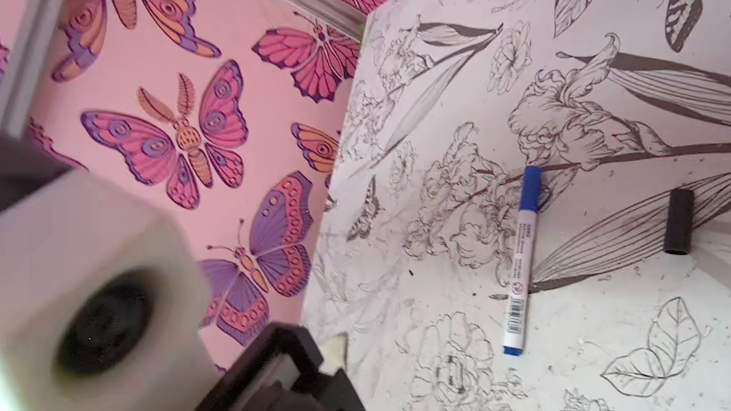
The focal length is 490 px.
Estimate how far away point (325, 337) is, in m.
0.627
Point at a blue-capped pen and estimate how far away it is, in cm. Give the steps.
Location: (522, 259)
Opposite edges: (512, 355), (533, 166)
Size in pixels = √((533 - 512)² + (355 - 166)²) = 190 px
Real size ≈ 13.7 cm
Depth = focal length × real size / size in pixels = 490 × 13.7 / 190 = 35.3 cm
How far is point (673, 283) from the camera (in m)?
0.281
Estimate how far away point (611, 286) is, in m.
0.313
